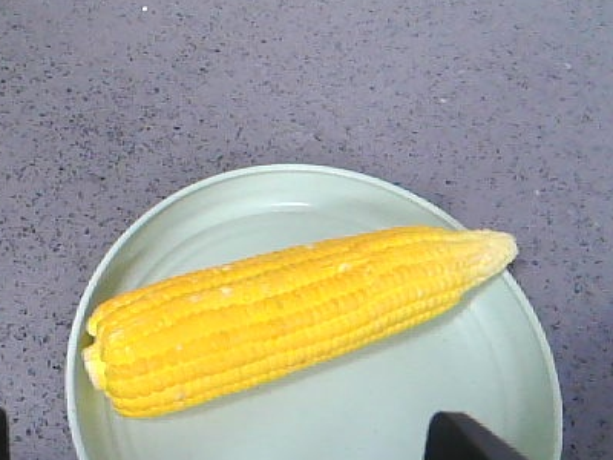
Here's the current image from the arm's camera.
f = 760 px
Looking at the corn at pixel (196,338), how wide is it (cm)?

approx. 4.4 centimetres

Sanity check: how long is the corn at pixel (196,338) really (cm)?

approx. 17.8 centimetres

